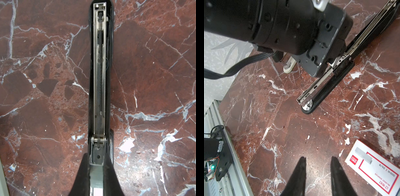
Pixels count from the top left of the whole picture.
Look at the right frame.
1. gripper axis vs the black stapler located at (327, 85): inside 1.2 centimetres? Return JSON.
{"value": false}
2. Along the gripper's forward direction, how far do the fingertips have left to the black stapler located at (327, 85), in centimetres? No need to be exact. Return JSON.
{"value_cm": 17}
